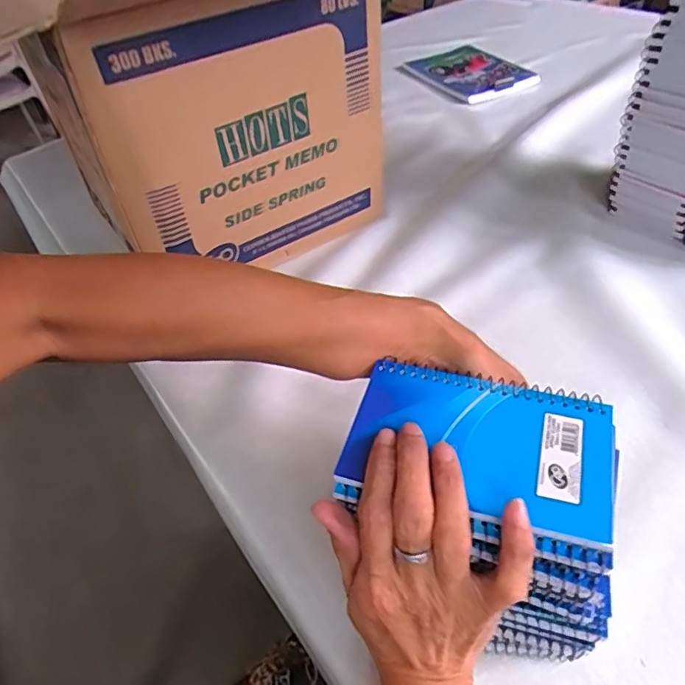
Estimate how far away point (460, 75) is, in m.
0.991
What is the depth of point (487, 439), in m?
0.276
